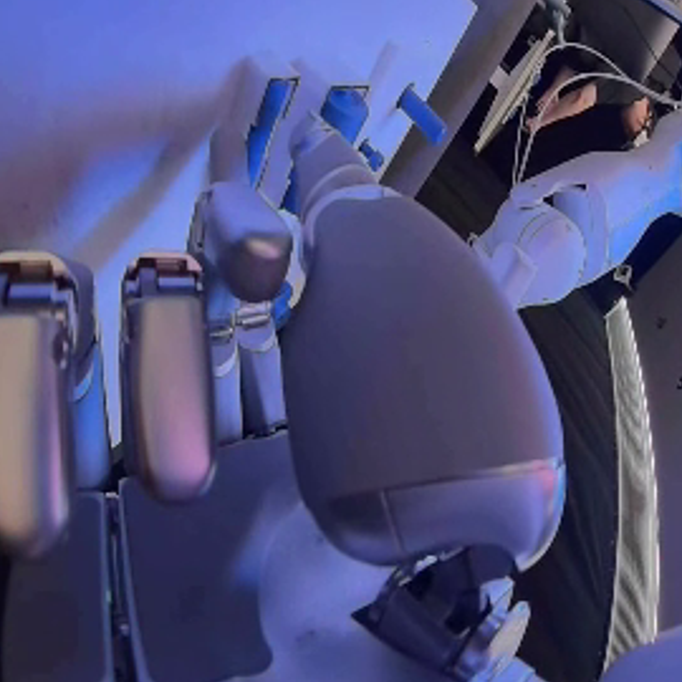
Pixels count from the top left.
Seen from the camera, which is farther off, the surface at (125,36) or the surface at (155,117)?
the surface at (155,117)
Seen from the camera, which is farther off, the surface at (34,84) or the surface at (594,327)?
the surface at (594,327)
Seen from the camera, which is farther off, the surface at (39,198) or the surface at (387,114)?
the surface at (387,114)
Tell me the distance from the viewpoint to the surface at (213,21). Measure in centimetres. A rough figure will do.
8 centimeters
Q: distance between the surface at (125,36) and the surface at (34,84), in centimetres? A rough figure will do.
3 centimeters
